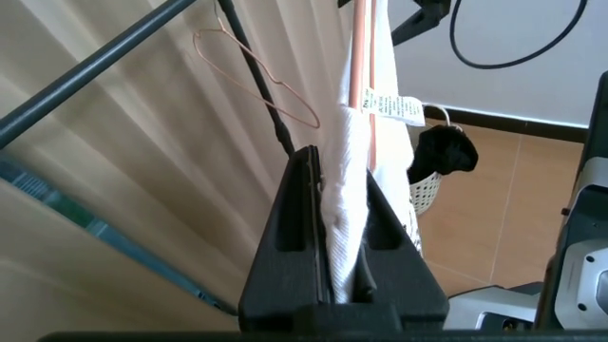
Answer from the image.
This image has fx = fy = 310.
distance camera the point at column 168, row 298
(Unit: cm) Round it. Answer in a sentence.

The point at column 168, row 298 sits 87 centimeters from the camera.

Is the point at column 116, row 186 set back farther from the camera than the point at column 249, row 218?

No

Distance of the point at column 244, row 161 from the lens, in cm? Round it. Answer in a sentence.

Seen from the camera, the point at column 244, row 161 lies at a depth of 101 centimeters.

